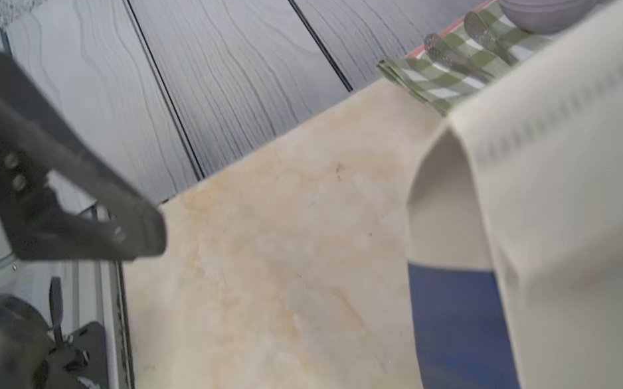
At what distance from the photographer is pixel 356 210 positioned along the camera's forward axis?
1.380 feet

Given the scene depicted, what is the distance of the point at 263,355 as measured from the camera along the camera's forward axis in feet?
1.140

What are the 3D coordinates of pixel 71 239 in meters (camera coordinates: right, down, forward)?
(-0.083, 0.015, 0.151)

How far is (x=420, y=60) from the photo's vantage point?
514 mm

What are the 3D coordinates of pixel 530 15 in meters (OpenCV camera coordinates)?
(0.217, -0.161, 0.480)

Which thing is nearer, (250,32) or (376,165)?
(376,165)

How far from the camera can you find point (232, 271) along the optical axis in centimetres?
42.1

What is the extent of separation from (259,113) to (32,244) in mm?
446

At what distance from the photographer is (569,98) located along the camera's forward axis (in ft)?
0.223

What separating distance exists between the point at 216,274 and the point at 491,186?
38.5 cm

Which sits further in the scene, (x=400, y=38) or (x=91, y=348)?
(x=400, y=38)

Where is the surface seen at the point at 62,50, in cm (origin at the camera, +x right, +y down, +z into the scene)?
(-26.1, -13.6, 48.5)

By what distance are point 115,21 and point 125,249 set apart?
420 mm

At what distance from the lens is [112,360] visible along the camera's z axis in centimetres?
38.2

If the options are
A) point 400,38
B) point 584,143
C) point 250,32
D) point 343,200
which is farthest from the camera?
point 400,38

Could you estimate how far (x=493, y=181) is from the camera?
68mm

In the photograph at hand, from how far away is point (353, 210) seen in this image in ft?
1.382

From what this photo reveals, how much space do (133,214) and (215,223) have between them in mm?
349

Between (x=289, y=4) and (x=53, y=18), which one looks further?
(x=289, y=4)

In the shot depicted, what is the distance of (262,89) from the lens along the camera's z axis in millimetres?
576

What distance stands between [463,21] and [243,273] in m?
0.363

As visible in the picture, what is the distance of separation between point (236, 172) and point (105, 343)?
0.225 meters

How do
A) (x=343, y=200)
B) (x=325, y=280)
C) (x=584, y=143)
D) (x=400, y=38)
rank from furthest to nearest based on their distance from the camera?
(x=400, y=38)
(x=343, y=200)
(x=325, y=280)
(x=584, y=143)
